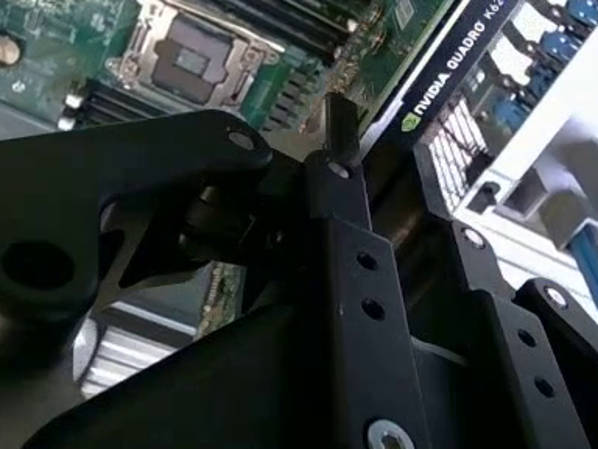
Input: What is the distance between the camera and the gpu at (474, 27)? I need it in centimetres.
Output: about 12.2 centimetres
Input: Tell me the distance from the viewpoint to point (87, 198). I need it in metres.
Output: about 0.081 metres
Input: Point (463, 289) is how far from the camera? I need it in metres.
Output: about 0.104 metres
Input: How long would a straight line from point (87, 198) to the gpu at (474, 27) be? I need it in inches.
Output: about 3.3 inches
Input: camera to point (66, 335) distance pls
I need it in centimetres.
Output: about 7.0 centimetres
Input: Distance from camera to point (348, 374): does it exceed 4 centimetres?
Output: yes
